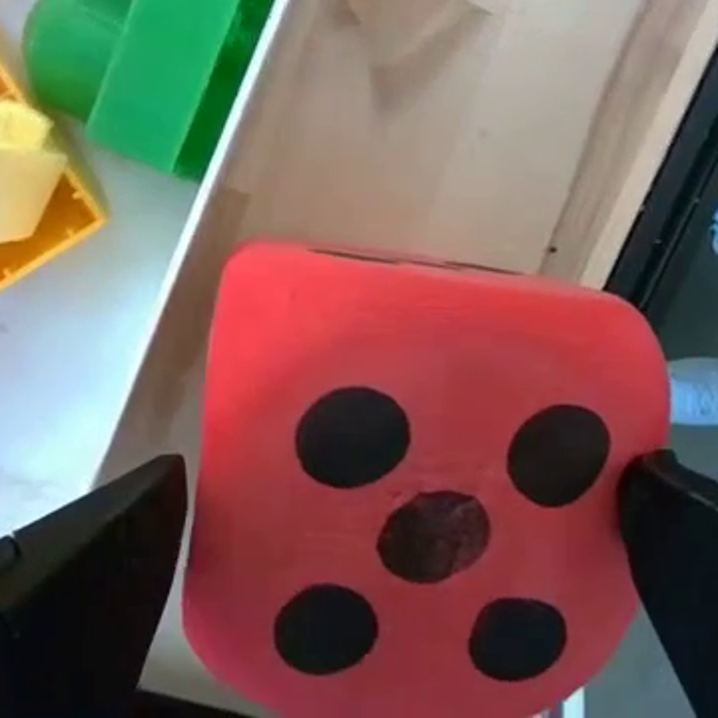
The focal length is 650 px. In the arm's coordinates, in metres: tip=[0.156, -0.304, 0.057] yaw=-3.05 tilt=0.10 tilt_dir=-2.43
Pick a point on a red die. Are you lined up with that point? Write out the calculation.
Red die: at (429, 479)
Spot straight below the gripper: (398, 477)
Error right in the image: about 0.003 m
Error up in the image: about 0.004 m
Image right, in the arm's axes = (cos(yaw), sin(yaw)) = (cos(-3.05), sin(-3.05)) = (-0.996, -0.091)
Image up, in the arm's axes = (-sin(yaw), cos(yaw)) = (0.091, -0.996)
Move = error right * image right + error up * image up = 0.003 * (-0.996, -0.091) + 0.004 * (0.091, -0.996) = (-0.003, -0.004) m
Target = tip + move = (0.156, -0.304) + (-0.003, -0.004) = (0.153, -0.308) m
Length of the move = sqrt((-0.003)^2 + (-0.004)^2) = 0.005 m
Lined up (within 0.02 m)? 0.005 < 0.02, so yes
